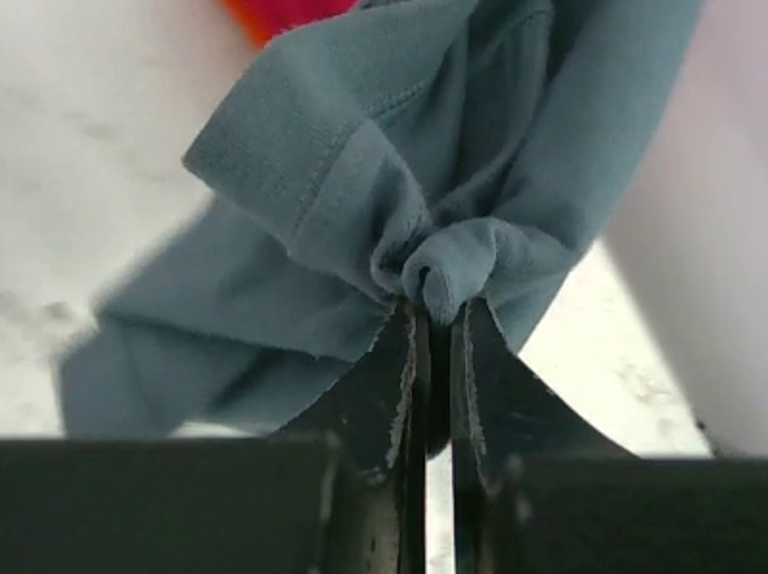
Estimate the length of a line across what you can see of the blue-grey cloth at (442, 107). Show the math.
Real span: about 7.3 cm
Endpoints: (321, 23), (605, 220)
Span in the image = sqrt((605 - 321)^2 + (220 - 23)^2) = 346 px
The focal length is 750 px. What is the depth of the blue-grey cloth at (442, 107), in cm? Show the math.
Depth = focal length * real span / span in the image = 750 * 7.3 / 346 = 15.8 cm
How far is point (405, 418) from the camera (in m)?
0.086
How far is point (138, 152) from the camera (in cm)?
39.5
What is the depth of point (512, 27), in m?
0.185
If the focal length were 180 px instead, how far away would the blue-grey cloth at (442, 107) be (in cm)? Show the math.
Depth = focal length * real span / span in the image = 180 * 7.3 / 346 = 3.8 cm
